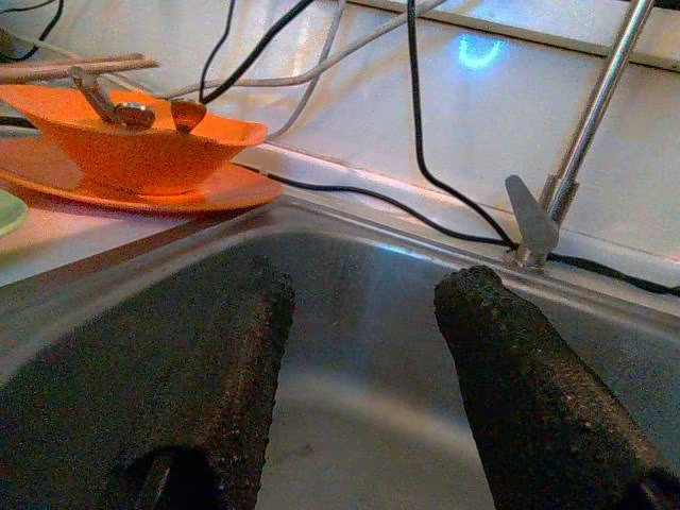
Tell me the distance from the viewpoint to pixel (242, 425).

It's about 6.1 cm away.

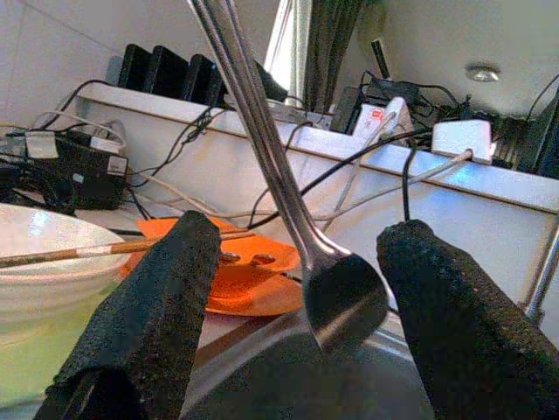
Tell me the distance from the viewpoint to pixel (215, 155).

It's about 62.6 cm away.

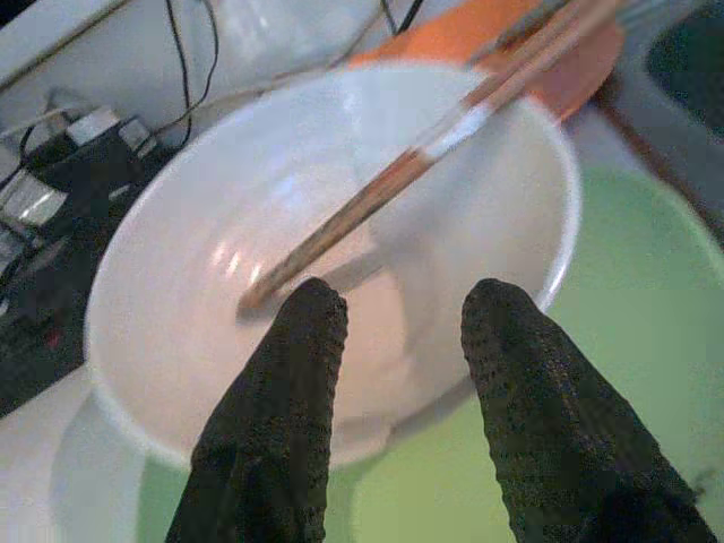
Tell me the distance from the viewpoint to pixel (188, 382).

It's about 15.8 cm away.

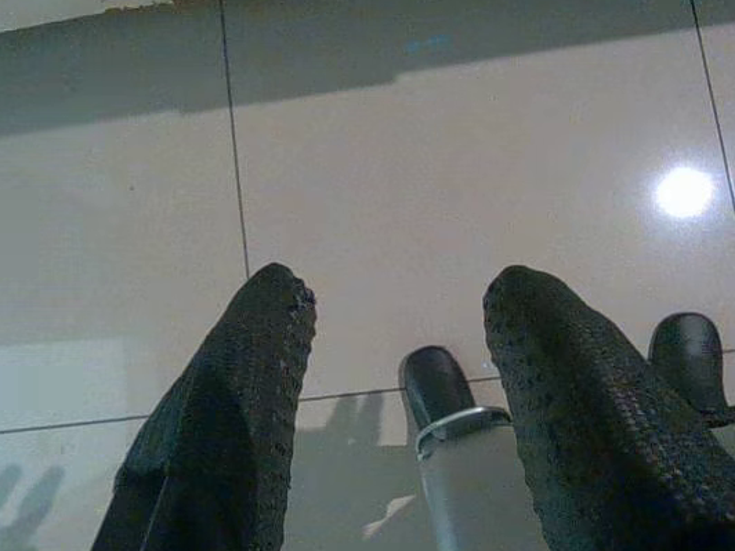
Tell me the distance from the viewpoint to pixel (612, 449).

It's about 6.4 cm away.

